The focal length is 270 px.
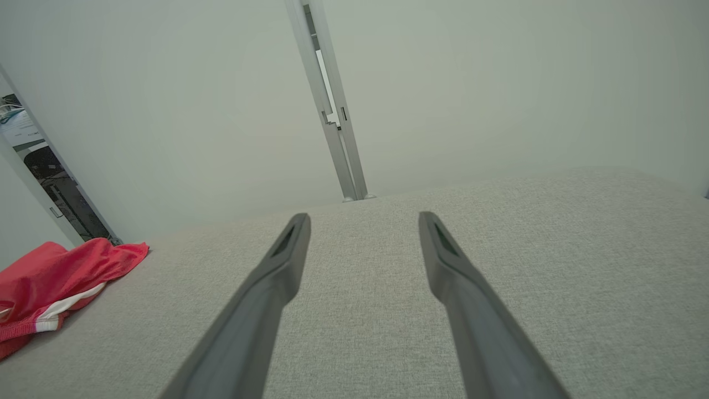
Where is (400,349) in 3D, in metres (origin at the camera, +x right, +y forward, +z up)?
(0.039, 0.230, -0.128)

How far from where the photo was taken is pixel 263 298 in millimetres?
72

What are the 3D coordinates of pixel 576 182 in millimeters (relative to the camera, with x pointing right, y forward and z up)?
(327, 397, 24)

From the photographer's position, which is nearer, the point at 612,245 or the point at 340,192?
the point at 612,245

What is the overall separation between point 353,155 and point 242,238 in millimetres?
402

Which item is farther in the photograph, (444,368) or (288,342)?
(288,342)

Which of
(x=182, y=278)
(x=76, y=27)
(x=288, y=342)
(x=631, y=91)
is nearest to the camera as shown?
(x=288, y=342)

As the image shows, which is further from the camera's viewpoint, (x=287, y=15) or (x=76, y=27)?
(x=76, y=27)

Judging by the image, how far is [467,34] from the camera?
23.63 inches

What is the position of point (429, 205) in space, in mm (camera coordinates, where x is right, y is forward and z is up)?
(117, 427, -12)

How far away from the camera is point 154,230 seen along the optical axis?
39.86 inches

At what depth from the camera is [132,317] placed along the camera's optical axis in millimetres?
351

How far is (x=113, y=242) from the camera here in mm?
1074

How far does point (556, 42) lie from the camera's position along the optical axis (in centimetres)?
58.2

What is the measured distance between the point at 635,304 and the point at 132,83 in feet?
3.642

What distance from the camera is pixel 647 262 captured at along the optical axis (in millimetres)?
244

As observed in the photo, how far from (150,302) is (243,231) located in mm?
175

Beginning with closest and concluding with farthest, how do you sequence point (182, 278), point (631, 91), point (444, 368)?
point (444, 368) < point (182, 278) < point (631, 91)

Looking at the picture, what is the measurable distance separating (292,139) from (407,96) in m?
0.334

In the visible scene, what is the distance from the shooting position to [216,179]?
873mm

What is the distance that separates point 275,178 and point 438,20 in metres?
0.591

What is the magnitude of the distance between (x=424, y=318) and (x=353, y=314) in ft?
0.225

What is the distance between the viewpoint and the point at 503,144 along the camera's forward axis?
0.695m
